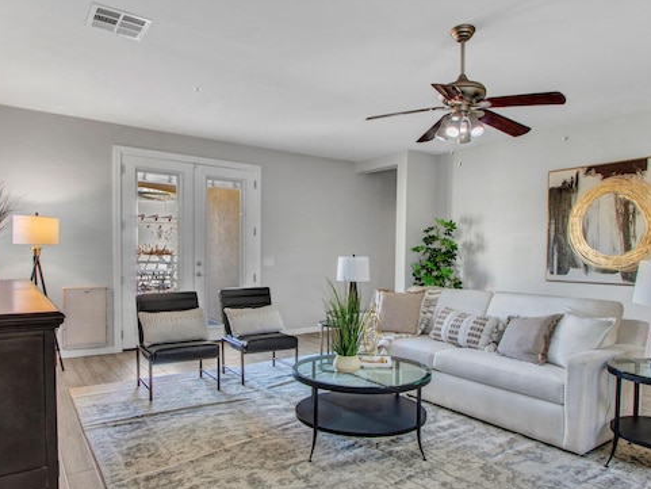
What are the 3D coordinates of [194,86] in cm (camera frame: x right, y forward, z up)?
(-118, 423, 141)

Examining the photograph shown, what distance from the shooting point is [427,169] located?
22.7ft

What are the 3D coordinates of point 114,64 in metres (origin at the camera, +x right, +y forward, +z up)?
(-1.68, 3.77, 1.43)

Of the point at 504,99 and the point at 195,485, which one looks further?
the point at 504,99

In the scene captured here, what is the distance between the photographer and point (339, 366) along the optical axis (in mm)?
3113

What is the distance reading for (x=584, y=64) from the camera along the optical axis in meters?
3.63

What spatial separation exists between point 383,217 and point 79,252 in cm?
477

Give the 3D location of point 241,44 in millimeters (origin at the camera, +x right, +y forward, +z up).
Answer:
(-599, 3378, 1427)

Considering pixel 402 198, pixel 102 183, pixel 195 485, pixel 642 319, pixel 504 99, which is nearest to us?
pixel 195 485

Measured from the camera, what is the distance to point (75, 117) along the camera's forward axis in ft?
17.4

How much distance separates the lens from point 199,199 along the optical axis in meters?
6.11

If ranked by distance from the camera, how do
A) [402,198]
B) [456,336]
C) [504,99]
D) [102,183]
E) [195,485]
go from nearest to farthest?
[195,485]
[504,99]
[456,336]
[102,183]
[402,198]

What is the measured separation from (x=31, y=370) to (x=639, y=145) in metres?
5.54

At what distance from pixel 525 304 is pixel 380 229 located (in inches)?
173

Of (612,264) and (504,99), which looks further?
(612,264)

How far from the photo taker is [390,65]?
3727mm

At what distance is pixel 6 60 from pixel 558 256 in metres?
5.73

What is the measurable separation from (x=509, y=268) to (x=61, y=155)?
5.54 m

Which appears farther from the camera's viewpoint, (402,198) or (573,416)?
(402,198)

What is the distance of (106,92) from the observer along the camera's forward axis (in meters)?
4.44

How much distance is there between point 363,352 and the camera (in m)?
3.53

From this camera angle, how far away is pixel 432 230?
6808mm

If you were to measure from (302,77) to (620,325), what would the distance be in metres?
3.18
